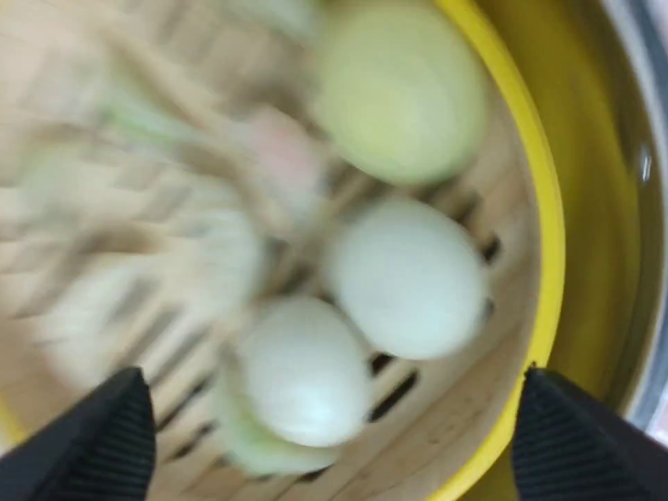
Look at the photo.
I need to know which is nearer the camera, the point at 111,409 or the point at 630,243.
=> the point at 111,409
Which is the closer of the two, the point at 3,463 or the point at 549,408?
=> the point at 3,463
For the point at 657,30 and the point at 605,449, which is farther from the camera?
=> the point at 657,30
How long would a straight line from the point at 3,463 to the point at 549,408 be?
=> around 8.1 centimeters
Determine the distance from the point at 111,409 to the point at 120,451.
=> around 0.8 centimeters
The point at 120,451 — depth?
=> around 10.0 centimeters
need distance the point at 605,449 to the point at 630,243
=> around 8.6 centimeters
